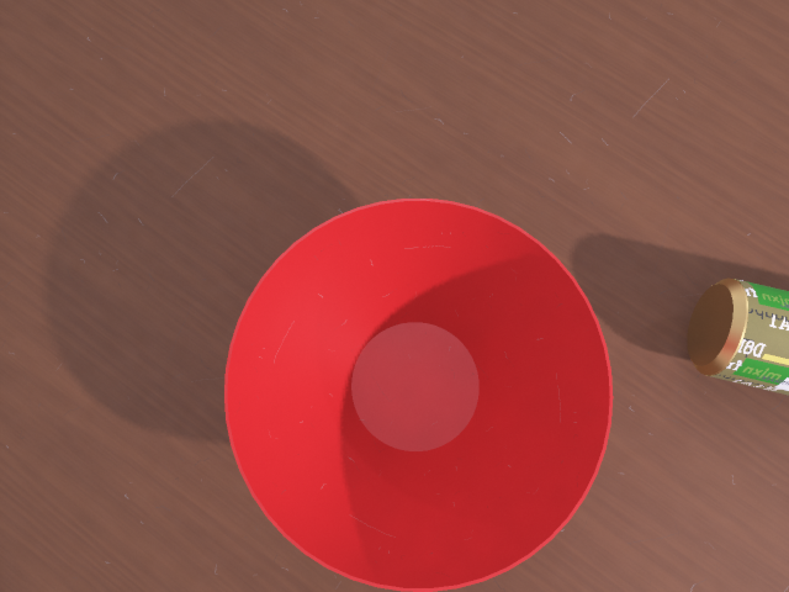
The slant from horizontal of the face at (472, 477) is 54 deg.
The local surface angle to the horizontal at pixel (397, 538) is 58 deg.
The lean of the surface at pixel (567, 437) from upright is 30 deg.
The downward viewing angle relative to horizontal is 80 deg.
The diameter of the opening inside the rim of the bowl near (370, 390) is 16.8 cm.
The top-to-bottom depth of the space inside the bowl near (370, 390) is 7.3 cm.
